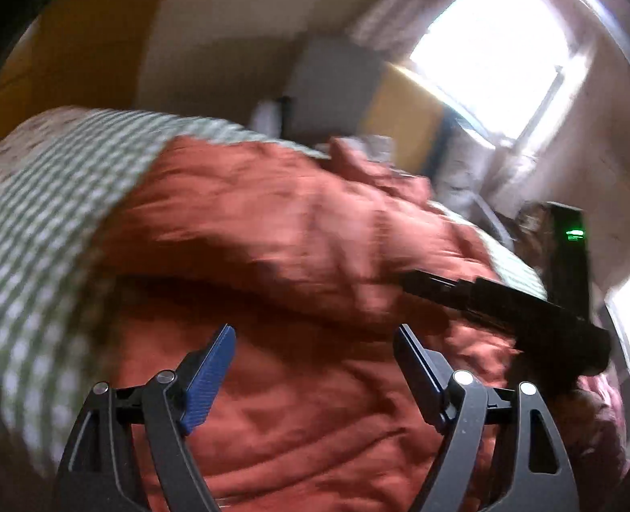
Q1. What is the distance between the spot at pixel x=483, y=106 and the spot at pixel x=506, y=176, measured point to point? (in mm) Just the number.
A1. 609

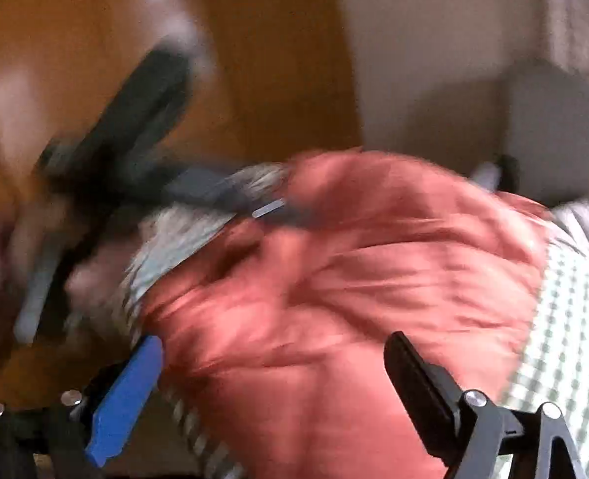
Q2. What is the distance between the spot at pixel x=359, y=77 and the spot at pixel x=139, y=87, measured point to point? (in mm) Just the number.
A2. 1567

